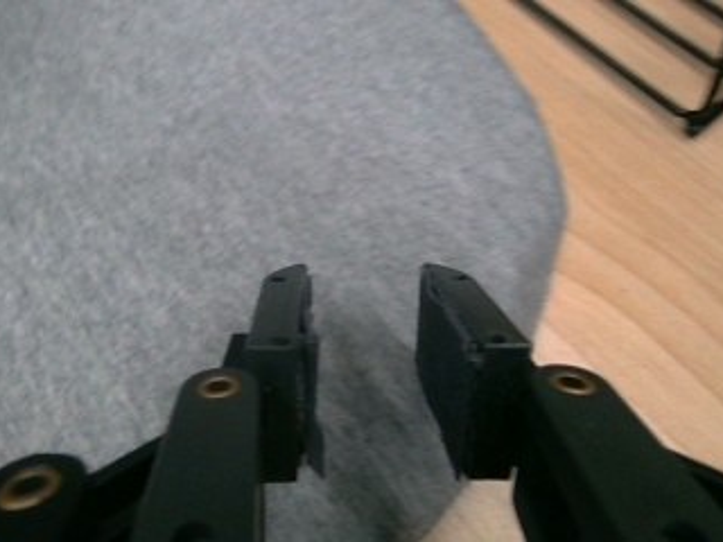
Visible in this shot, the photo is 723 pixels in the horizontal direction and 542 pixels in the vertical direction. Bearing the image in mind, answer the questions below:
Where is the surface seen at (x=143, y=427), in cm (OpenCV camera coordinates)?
(-4.7, 3.4, 10.3)

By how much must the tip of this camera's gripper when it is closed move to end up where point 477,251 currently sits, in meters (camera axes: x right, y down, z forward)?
(0.027, -0.011, 0.005)

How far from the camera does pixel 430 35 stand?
0.17 metres

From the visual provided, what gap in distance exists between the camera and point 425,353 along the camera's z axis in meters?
0.09

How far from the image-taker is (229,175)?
0.14 metres

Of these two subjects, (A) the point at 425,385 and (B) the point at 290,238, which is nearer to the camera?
(A) the point at 425,385

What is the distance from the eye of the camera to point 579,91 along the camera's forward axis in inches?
6.88

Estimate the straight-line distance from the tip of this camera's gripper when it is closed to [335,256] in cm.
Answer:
2.0

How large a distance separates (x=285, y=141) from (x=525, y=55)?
9.6 cm

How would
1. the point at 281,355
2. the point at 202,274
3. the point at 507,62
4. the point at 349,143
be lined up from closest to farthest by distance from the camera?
the point at 281,355
the point at 202,274
the point at 349,143
the point at 507,62

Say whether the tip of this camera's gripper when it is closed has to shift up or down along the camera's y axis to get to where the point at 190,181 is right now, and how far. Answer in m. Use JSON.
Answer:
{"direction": "up", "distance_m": 0.031}

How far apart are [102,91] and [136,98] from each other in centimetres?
1.0

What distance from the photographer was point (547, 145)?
156 millimetres

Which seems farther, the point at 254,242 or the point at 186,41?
the point at 186,41

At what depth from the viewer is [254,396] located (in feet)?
0.20

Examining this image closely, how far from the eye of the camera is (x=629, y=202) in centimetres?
15.5

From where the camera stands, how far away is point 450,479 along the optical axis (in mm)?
105

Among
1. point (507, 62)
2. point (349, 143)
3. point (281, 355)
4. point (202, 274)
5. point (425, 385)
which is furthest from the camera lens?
point (507, 62)

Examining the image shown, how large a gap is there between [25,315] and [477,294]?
10.1 cm

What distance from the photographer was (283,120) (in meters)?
0.15

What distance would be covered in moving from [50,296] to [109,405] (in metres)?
0.03

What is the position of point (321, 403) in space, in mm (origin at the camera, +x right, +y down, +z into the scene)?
(-8, 26, 96)

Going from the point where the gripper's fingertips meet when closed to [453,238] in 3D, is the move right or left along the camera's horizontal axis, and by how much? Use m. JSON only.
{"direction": "right", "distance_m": 0.023}

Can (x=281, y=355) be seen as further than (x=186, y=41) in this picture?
No

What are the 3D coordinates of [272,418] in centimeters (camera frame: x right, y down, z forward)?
(-1.3, 2.1, 7.0)

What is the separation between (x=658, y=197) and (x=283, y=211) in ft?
0.38

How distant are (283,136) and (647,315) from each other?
113 mm
